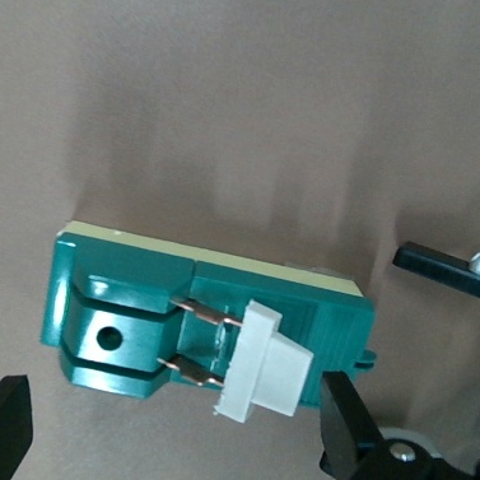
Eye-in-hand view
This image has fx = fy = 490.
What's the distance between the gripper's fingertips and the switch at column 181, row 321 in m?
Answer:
0.019
